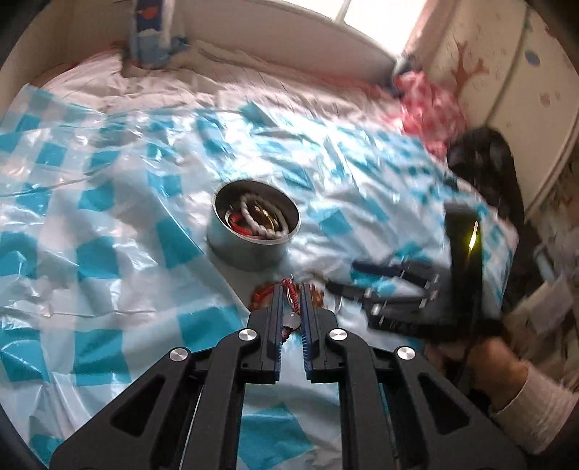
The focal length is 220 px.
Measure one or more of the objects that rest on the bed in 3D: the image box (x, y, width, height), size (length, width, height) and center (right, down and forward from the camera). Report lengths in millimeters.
- round metal bowl: [207, 180, 94, 91], [101, 98, 35], [-39, -15, 250] mm

